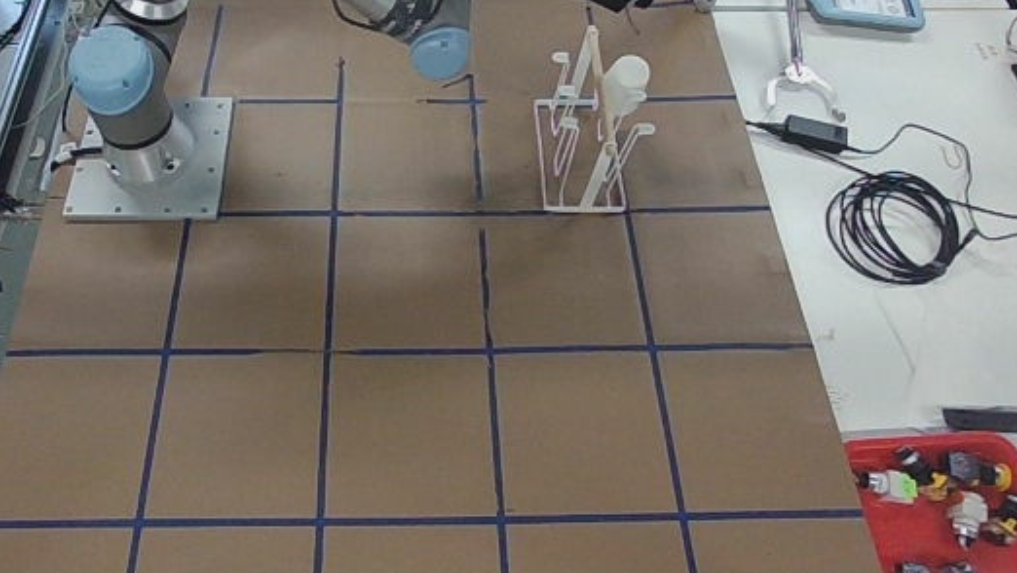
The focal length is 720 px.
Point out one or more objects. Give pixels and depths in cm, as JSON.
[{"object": "red parts tray", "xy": [947, 509], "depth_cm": 99.9}, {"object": "coiled black cable", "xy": [856, 227], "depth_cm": 124.1}, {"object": "black power adapter", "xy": [813, 131], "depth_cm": 132.8}]
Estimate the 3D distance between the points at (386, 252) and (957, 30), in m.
1.29
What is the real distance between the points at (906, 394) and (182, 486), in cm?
107.7
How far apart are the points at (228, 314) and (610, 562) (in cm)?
63.4
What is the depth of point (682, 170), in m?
1.22
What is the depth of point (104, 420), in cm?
101.4
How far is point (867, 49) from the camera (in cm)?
145.2
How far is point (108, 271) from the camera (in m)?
1.13
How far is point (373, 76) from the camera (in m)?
1.34
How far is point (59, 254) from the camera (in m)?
1.15
